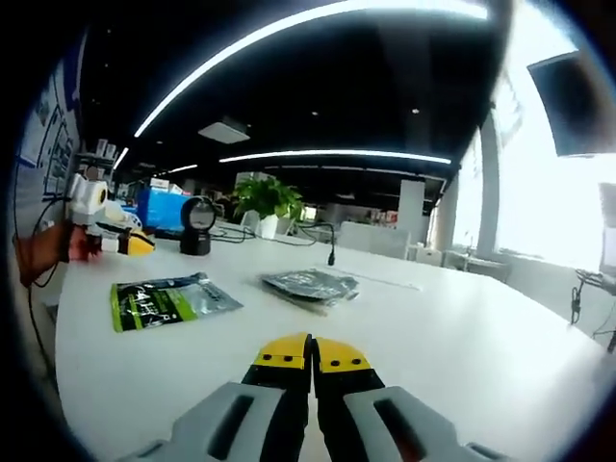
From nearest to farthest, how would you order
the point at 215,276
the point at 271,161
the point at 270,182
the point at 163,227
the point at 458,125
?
the point at 215,276 → the point at 163,227 → the point at 270,182 → the point at 458,125 → the point at 271,161

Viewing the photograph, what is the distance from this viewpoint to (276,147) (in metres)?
4.395

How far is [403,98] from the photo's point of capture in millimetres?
2159

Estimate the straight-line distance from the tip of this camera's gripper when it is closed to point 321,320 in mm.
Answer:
115

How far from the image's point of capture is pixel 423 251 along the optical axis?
2848 mm

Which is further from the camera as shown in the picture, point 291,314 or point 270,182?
point 270,182

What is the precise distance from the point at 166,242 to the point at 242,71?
2815mm

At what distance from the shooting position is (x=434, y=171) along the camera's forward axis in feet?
14.077

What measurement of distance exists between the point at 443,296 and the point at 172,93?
3892 millimetres

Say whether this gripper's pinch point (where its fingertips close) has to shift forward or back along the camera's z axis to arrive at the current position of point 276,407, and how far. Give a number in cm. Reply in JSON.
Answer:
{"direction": "back", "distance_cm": 8.4}

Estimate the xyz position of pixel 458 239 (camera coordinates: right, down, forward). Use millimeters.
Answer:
(2455, 27, 3006)

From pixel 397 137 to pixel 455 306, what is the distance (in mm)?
3644

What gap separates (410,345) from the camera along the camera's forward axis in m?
0.185

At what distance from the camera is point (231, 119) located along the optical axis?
3187 mm

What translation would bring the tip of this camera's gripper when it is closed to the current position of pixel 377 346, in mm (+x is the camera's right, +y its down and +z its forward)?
(49, 56, 55)

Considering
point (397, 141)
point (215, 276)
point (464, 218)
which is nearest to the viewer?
point (215, 276)

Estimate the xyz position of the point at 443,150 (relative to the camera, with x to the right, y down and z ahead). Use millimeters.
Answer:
(2370, -1671, 3135)

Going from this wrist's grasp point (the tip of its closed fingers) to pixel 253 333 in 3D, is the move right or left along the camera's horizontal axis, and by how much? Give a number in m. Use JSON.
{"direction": "left", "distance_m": 0.075}

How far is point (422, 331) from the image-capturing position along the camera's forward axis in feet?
0.720

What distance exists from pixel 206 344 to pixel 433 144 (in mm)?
4094

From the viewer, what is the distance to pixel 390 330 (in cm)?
22.0

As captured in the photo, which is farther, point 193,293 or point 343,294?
point 343,294

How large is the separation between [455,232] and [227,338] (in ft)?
13.426

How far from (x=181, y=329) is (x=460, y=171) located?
468.0cm

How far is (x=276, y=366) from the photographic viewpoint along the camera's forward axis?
70mm

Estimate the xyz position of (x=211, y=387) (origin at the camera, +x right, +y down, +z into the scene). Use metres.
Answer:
(-0.070, 0.096, 0.090)

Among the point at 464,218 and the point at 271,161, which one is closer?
the point at 464,218
